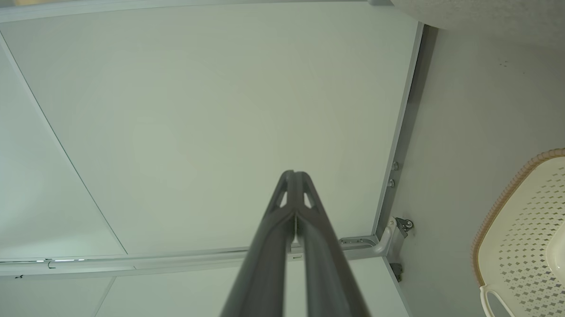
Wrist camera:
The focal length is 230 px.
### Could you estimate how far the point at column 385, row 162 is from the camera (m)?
About 0.909 m.

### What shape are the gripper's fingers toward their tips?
Tapered to a narrow point

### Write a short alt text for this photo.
A robot gripper points toward pale panels with metal framing, with a cream perforated basket off to one side.

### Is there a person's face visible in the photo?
No, there is no face in view.

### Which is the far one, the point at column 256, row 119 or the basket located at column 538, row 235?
The point at column 256, row 119.

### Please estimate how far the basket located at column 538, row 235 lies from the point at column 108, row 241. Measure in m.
About 1.461 m.

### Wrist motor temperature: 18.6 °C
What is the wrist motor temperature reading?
18.6 °C

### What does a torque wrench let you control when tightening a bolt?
It lets you control how much turning force is applied to the bolt.

